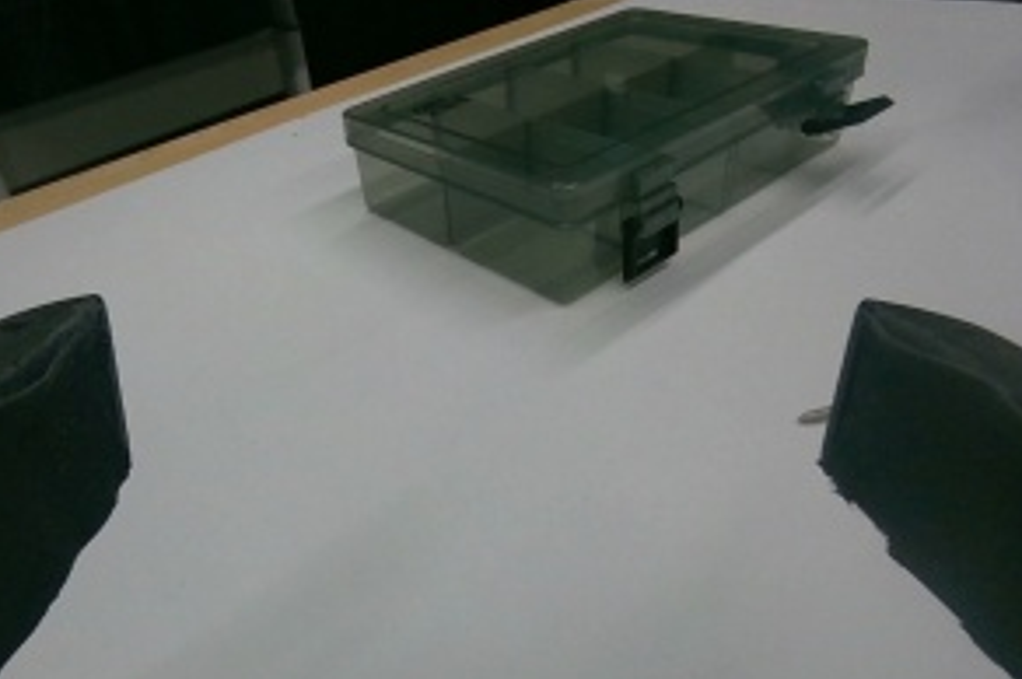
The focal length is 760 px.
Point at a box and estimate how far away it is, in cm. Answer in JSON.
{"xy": [512, 180], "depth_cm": 25.4}
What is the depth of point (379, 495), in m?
0.206
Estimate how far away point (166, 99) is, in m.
1.782
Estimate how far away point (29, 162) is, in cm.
162.7
